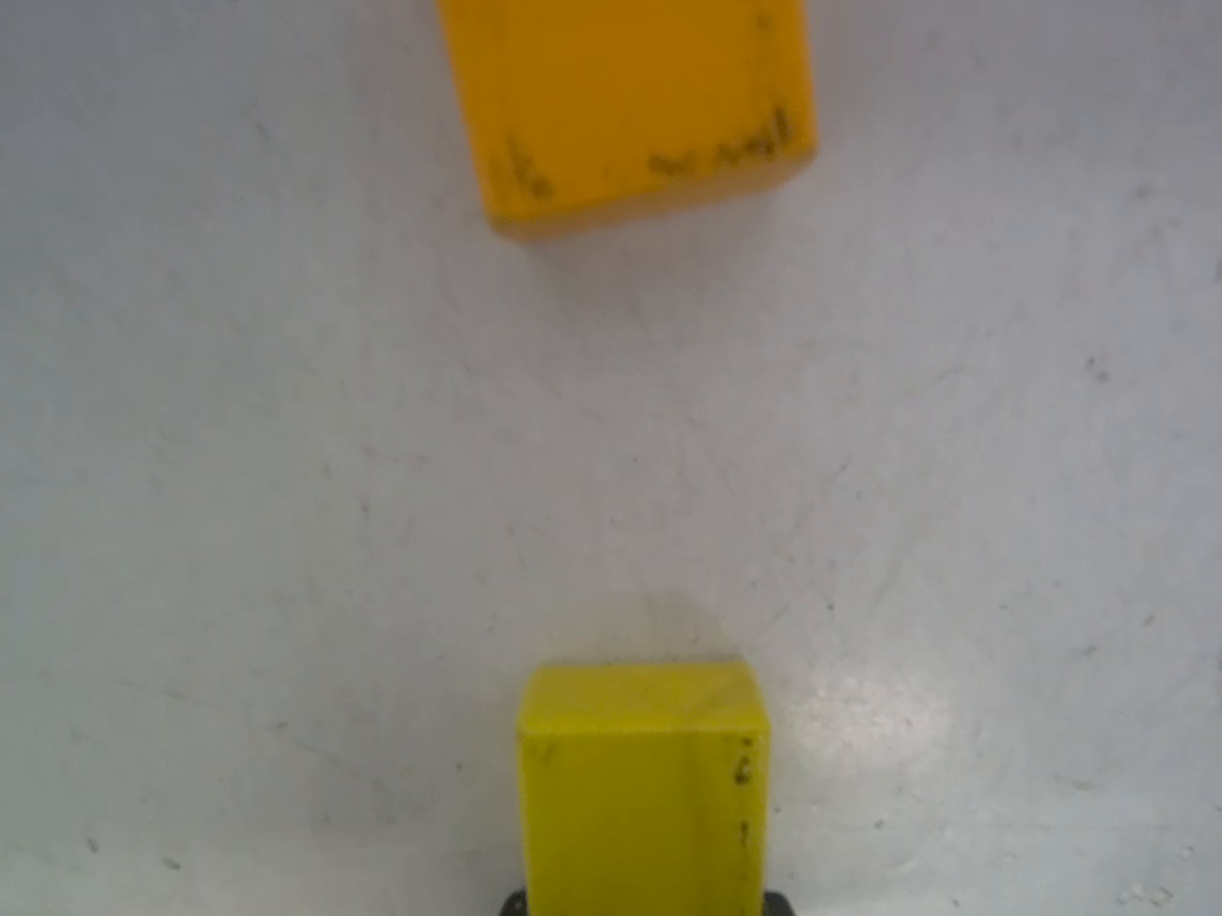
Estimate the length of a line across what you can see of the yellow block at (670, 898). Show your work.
True span ~ 2.7 cm
Opposite edges: (527, 898), (761, 898)
Span in the image = 761 - 527 = 234 px
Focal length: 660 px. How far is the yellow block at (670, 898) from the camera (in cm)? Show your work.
Depth = focal length * true span / span in the image = 660 * 2.7 / 234 = 7.6 cm
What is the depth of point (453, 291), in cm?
6.8
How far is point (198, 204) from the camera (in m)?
0.07
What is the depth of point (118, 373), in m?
0.07
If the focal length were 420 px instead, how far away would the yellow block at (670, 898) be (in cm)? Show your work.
Depth = focal length * true span / span in the image = 420 * 2.7 / 234 = 4.8 cm
